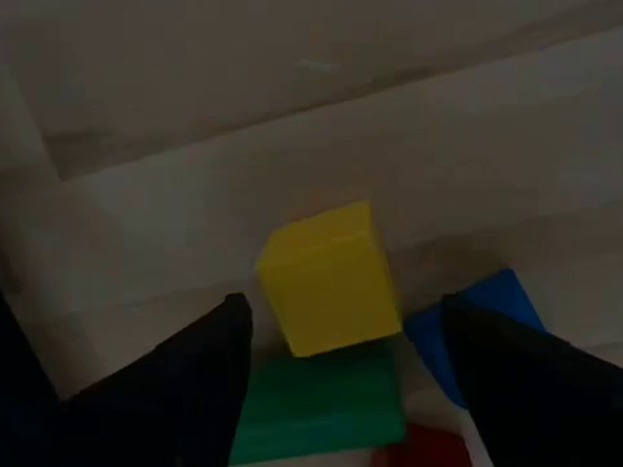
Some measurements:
### How far off is the blue block at pixel (496, 293) from whoever took this picture? Roughly is fine. Reply in plain English.
Seen from the camera, the blue block at pixel (496, 293) lies at a depth of 12cm.

### How far off is the yellow cube from whoever took this picture? Roughly is fine. Reply in plain English.
Seen from the camera, the yellow cube lies at a depth of 10cm.

### How far off is the green block at pixel (323, 407) from whoever took this picture? Roughly is fine. Reply in plain English.
Seen from the camera, the green block at pixel (323, 407) lies at a depth of 12cm.

### Is the blue block at pixel (496, 293) sitting left or right of the fingertips? Reply in plain English.
To grasp the blue block at pixel (496, 293), the jaws have to slide right.

### how far up or down should you move the gripper, in its own frame, to line up on the green block at pixel (323, 407)? Roughly is fine. Reply in plain English.
In the eye-in-hand camera, the up/down gap between the gripper's aim and the green block at pixel (323, 407) is 3cm down.

